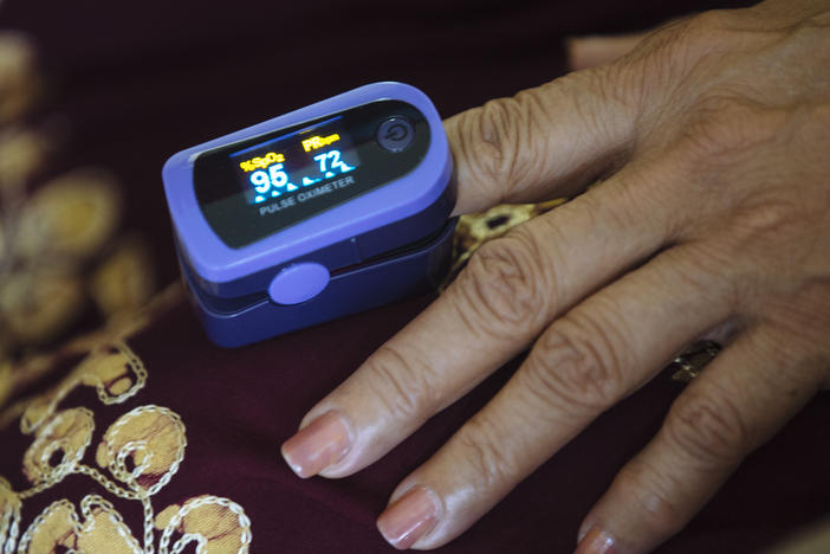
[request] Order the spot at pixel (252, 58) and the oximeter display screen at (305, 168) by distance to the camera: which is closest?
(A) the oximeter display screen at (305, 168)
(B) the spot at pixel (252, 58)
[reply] A
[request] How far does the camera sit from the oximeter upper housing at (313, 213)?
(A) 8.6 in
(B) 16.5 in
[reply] A
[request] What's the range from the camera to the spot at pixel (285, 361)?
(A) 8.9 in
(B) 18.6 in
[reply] A
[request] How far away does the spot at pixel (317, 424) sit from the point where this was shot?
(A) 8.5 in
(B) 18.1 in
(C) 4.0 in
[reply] A
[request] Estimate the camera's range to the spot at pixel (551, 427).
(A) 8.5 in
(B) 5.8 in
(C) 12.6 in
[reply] A
